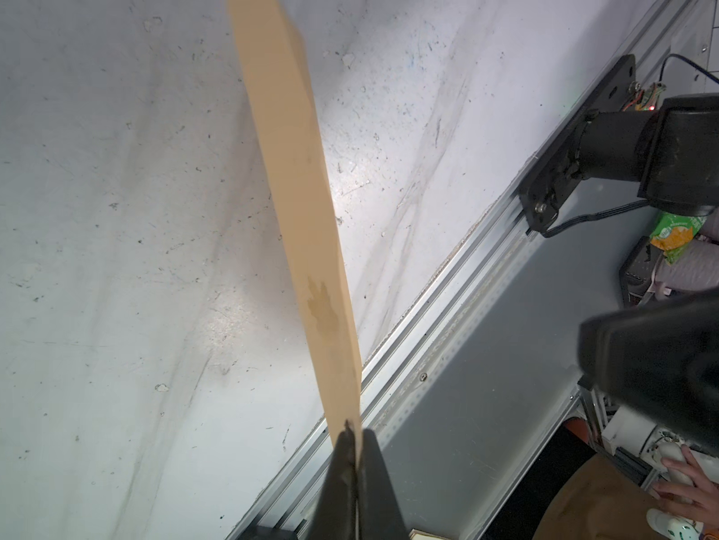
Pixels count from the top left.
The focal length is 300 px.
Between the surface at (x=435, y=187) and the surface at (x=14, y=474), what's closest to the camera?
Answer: surface at (x=14, y=474)
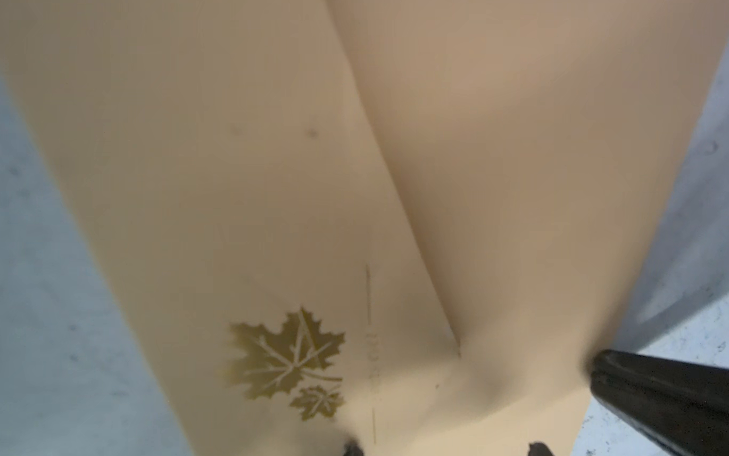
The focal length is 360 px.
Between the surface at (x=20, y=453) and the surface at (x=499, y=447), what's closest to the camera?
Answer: surface at (x=20, y=453)
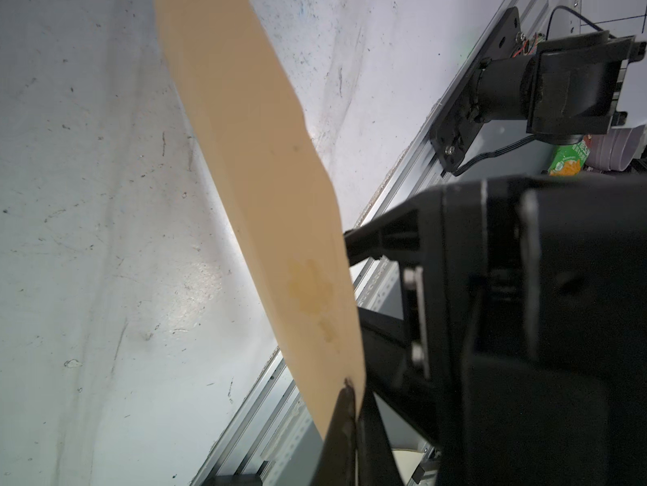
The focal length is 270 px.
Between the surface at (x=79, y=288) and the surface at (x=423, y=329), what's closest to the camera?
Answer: surface at (x=423, y=329)
